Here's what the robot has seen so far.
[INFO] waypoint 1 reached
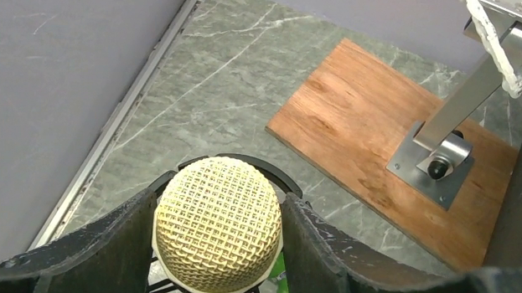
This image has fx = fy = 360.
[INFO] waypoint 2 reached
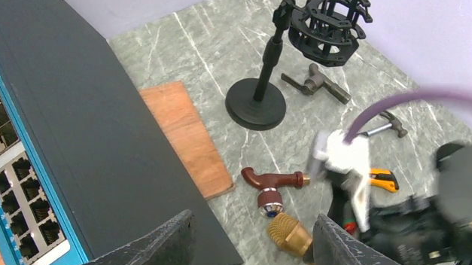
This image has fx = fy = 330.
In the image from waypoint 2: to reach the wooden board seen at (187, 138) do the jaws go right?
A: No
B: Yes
A
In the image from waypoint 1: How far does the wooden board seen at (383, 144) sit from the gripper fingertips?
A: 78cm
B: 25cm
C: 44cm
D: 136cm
C
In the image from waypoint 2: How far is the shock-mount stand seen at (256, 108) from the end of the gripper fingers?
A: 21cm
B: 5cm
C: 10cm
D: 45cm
D
